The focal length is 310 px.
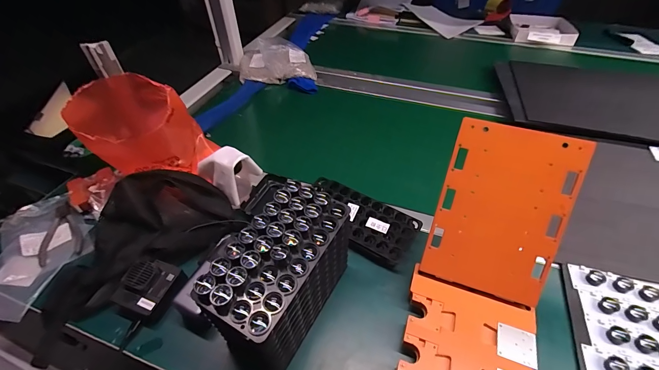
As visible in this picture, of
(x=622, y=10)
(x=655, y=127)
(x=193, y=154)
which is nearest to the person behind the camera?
(x=193, y=154)

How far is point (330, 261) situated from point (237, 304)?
0.14 meters

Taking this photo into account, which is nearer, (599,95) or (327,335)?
(327,335)

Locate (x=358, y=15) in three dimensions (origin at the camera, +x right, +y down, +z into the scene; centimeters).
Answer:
(11.7, -67.6, 122.8)

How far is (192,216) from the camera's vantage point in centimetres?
55.1

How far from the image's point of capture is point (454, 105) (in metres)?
0.86

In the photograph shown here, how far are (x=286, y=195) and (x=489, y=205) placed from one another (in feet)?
0.93

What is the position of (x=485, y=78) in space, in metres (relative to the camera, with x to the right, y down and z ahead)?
(0.553, -0.378, 1.089)

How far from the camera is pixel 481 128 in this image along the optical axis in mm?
422

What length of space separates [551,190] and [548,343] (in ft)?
0.72

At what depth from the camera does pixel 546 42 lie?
1.02m

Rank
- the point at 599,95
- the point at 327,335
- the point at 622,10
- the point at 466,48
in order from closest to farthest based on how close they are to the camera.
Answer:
the point at 327,335, the point at 599,95, the point at 466,48, the point at 622,10

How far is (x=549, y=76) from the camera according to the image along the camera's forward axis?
3.017ft

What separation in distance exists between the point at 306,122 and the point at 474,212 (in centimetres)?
61.5

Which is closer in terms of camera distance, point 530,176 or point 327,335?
point 530,176

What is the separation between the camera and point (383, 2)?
4.259ft

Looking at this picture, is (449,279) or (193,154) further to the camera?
(193,154)

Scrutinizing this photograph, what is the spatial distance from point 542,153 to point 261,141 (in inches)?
34.65

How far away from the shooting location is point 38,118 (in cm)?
98.8

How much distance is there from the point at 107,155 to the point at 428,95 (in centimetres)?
79.7

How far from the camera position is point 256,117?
1.04 m

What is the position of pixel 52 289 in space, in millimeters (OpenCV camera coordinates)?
(-443, 167, 492)

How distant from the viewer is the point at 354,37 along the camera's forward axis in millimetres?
1196
